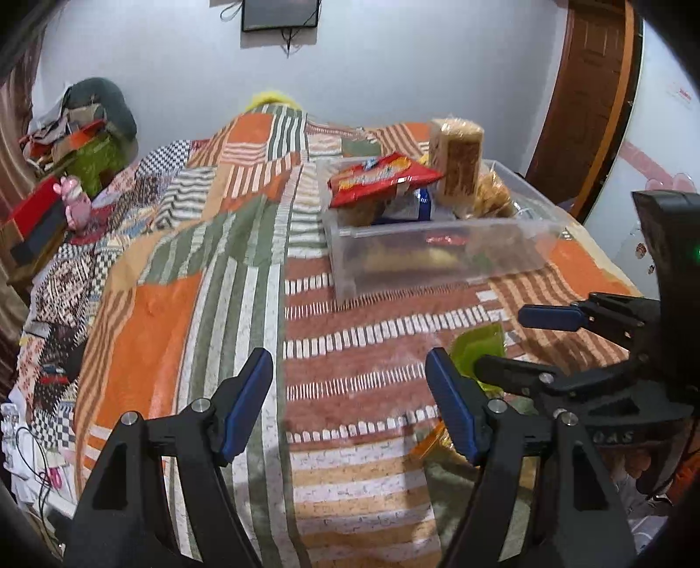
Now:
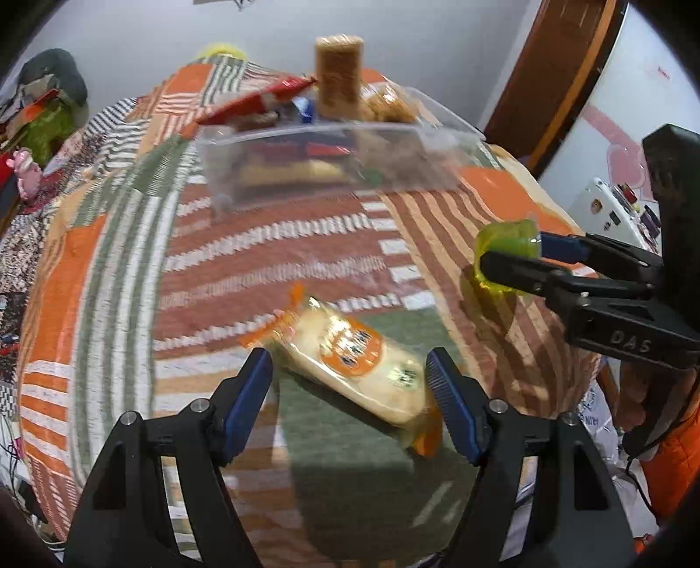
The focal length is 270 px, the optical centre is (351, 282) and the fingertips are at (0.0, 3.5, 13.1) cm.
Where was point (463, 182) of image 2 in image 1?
[548, 261]
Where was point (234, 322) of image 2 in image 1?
[383, 417]
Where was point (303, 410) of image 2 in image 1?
[450, 490]
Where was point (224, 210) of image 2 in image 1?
[345, 296]
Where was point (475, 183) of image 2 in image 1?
[555, 259]
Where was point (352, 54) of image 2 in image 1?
[476, 145]
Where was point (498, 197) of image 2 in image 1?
[573, 270]
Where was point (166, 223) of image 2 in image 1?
[273, 301]
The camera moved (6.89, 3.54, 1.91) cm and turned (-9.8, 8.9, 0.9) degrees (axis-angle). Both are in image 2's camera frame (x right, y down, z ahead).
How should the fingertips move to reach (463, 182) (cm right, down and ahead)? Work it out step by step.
In image 1: (548, 261)
Lens distortion: too large to triangulate
Depth by eye ≈ 27.9 cm
Right of the camera ≈ 13.1 cm
Down from the camera ≈ -11.7 cm
From the fingertips = (right, down, depth) − fingertips = (13.1, -11.7, 27.9) − (0.0, 3.5, 13.1) = (13.1, -15.2, 14.8) cm
Between the fingers? no
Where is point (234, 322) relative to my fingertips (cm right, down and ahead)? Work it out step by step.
In image 1: (383, 417)
Lens distortion: too large to triangulate
Depth by eye ≈ 15.9 cm
Right of the camera ≈ -7.4 cm
Down from the camera ≈ 2.5 cm
From the fingertips = (right, down, depth) − fingertips = (-7.4, 2.5, 15.9) − (0.0, 3.5, 13.1) = (-7.4, -1.0, 2.8) cm
Between the fingers? no
